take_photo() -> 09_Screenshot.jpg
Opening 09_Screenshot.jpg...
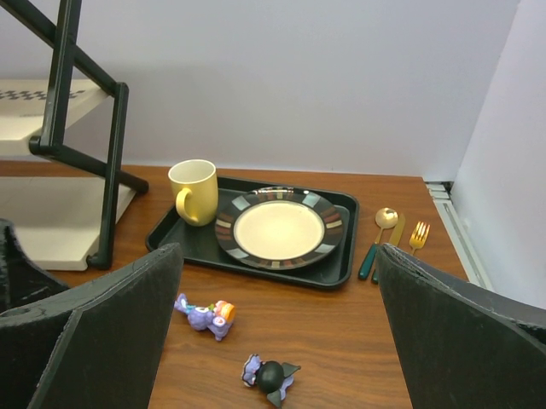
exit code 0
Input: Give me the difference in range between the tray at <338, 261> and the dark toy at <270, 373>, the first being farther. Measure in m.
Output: Roughly 0.175 metres farther from the camera.
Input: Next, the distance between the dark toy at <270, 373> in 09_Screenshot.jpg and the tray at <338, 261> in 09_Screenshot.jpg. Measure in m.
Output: About 0.226 metres apart.
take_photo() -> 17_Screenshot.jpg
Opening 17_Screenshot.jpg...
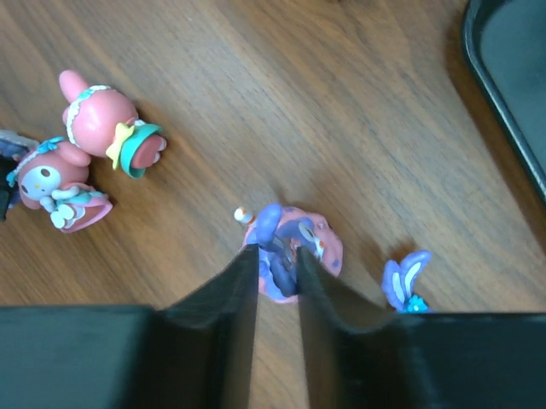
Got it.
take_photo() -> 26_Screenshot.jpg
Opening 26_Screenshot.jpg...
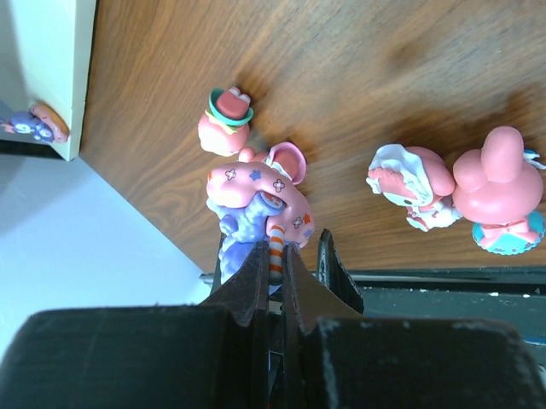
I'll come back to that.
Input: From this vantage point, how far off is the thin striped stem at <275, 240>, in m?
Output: Close to 0.142 metres.
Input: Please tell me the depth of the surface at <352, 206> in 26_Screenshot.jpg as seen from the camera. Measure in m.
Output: Somewhere near 0.303 metres.
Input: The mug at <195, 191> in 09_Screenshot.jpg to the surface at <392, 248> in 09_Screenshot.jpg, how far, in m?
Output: Roughly 0.463 metres.
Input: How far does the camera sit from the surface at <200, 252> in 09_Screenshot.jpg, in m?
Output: 0.564 metres from the camera.
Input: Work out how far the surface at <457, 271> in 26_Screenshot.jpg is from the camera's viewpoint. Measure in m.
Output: I'd estimate 0.292 metres.
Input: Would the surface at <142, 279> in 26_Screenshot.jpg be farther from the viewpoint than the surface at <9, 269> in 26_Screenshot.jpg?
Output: Yes.
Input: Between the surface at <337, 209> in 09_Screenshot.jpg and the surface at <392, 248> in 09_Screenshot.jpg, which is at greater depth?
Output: The surface at <337, 209> in 09_Screenshot.jpg.
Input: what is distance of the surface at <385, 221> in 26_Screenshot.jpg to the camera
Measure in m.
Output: That's 0.294 metres.
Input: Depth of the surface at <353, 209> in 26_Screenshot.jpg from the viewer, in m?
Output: 0.306 metres or so.
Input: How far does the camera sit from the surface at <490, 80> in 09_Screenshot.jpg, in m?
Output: Somewhere near 0.621 metres.
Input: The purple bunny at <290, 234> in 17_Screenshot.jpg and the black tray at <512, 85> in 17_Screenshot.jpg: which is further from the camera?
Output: The black tray lies farther out.
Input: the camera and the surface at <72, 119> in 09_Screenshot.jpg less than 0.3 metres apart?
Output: No.
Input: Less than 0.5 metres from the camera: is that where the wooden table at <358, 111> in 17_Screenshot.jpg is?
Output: Yes.
